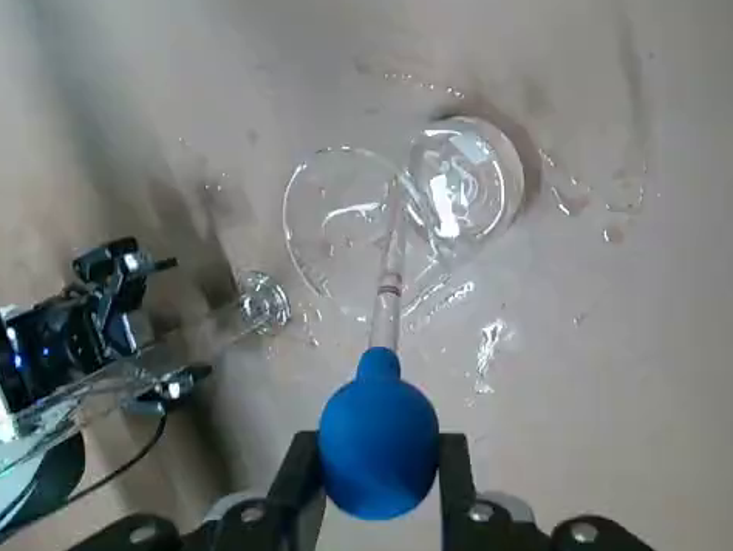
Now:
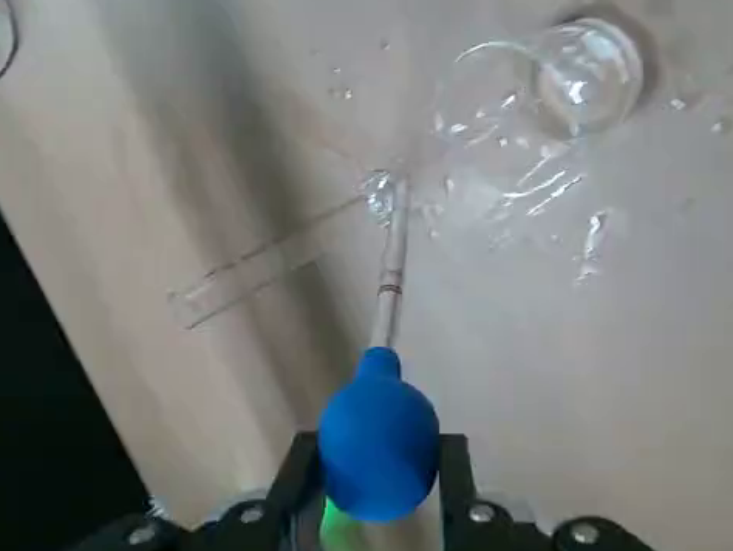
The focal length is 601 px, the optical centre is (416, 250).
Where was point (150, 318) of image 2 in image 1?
hidden
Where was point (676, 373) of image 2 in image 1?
[583, 505]
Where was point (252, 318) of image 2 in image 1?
[129, 430]
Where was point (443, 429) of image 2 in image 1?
out of view
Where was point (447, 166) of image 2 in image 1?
[327, 270]
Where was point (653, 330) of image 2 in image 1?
[555, 456]
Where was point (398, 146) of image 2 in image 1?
[274, 246]
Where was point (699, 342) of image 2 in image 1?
[605, 471]
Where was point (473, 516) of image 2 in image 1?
on the gripper
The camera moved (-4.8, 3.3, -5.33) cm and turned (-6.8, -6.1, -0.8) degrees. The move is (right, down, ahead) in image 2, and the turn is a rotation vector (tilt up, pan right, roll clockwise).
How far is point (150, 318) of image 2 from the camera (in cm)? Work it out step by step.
Same point in image 1: hidden, so can't triangulate
Depth by eye ≈ 109.7 cm
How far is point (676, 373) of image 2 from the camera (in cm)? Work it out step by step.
Same point in image 1: (583, 505)
Lens distortion: small
With the camera's turn undone = (583, 505) rotated by (6.8, 6.1, 0.8) degrees = (642, 434)
Disparity in y = 434 - 373 = 61 px
Pixels from centre = 434 - 250 = 184 px
Depth = (focal length × move down - pixels from centre × move ahead) / disparity = (601 × 3.3 - 184 × (-5.33)) / 61 = (1983.3 - (-980.72)) / 61 = 2964.02 / 61 = 48.6 cm
